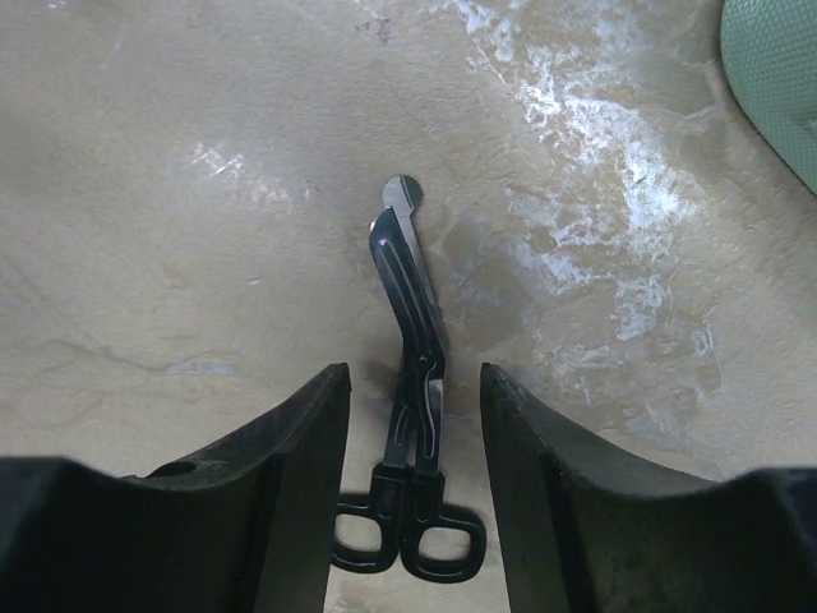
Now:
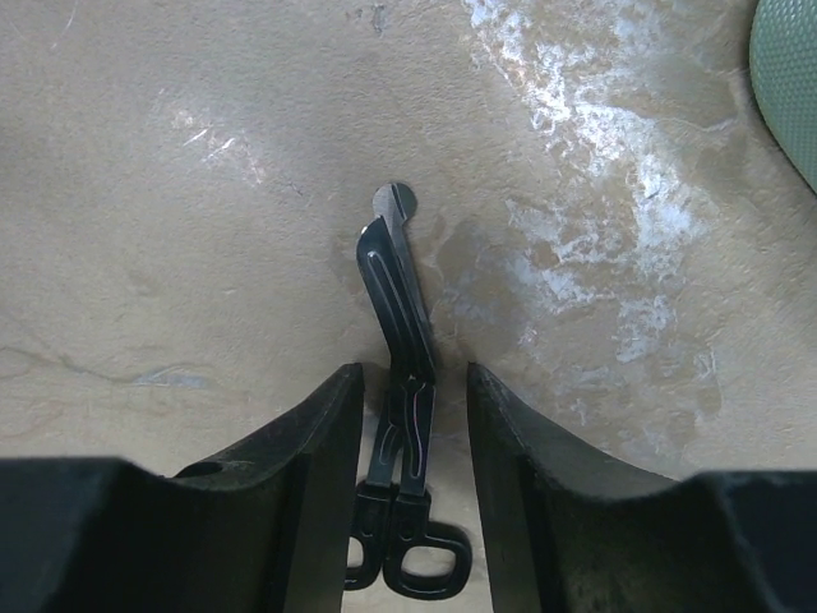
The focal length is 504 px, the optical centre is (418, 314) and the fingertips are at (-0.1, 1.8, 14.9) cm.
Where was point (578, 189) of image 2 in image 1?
[571, 176]
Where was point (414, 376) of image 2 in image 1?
[425, 357]
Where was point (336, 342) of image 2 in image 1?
[352, 328]
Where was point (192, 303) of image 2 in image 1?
[220, 294]
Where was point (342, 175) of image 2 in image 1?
[355, 171]
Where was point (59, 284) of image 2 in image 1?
[102, 279]
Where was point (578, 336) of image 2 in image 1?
[579, 316]
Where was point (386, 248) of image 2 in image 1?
[396, 237]
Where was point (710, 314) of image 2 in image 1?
[703, 292]
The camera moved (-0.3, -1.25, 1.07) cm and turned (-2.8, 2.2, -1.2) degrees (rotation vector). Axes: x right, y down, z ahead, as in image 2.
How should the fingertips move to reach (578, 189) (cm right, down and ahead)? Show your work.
Same point in image 1: (571, 176)
Lens distortion: small
With the camera's turn undone = (571, 176) rotated by (2.8, -2.2, 1.2) degrees = (555, 154)
Parallax in y = 154 - 189 = -35 px
Pixels from centre = 154 - 314 = -160 px
Depth = (focal length * move down - pixels from centre * move ahead) / parallax = (504 * (-1.25) - (-160) * 1.07) / (-35) = (-630 - (-171.2)) / (-35) = -458.8 / (-35) = 13.1 cm
Right of the camera = (x - centre x) * depth / focal length = (578 - 418) * 13.1 / 504 = 4.2 cm
Down from the camera = (y - centre y) * depth / focal length = (189 - 314) * 13.1 / 504 = -3.2 cm
Offset = (right, down, depth) - fingertips = (4.2, -3.2, 13.1) - (-0.1, 1.8, 14.9) = (4.3, -5.0, -1.8) cm
Would closing now pinch that exact spot? no
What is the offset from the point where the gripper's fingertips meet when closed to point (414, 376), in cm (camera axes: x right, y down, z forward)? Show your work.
Same point in image 1: (425, 357)
Lens distortion: small
With the camera's turn undone = (425, 357) rotated by (2.8, -2.2, 1.2) degrees = (405, 332)
Parallax in y = 332 - 376 = -44 px
Pixels from centre = 332 - 314 = 18 px
Depth = (focal length * move down - pixels from centre * move ahead) / parallax = (504 * (-1.25) - 18 * 1.07) / (-44) = (-630 - 19.26) / (-44) = -649.26 / (-44) = 14.8 cm
Right of the camera = (x - centre x) * depth / focal length = (414 - 418) * 14.8 / 504 = -0.1 cm
Down from the camera = (y - centre y) * depth / focal length = (376 - 314) * 14.8 / 504 = 1.8 cm
Offset = (right, down, depth) - fingertips = (-0.1, 1.8, 14.8) - (-0.1, 1.8, 14.9) = (0.0, 0.0, -0.1) cm
Would closing now pinch that exact spot? yes
